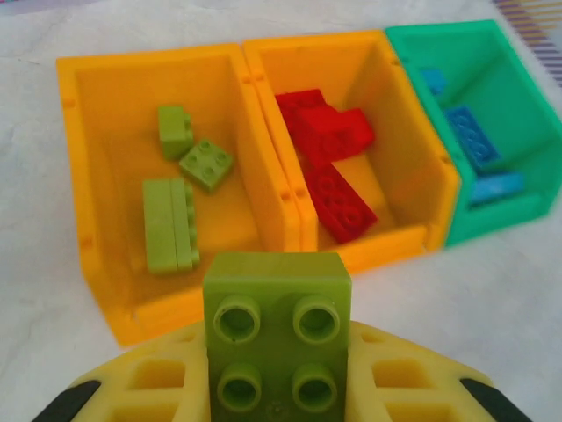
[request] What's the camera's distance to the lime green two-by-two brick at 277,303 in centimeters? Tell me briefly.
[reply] The distance from the camera to the lime green two-by-two brick at 277,303 is 7.1 cm.
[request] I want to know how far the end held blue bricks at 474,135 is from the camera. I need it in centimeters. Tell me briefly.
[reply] The end held blue bricks at 474,135 lies at roughly 32.9 cm from the camera.
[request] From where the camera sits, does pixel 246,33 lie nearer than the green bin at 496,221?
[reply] no
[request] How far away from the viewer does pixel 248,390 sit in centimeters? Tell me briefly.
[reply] Relative to the camera, pixel 248,390 sits at a depth of 7.4 cm.
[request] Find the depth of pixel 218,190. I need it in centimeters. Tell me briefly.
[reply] Measured from the camera, pixel 218,190 is 28.3 cm away.
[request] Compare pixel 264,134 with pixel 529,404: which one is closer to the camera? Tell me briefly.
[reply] Pixel 264,134 and pixel 529,404 differ in depth, and the closer of them is pixel 264,134.
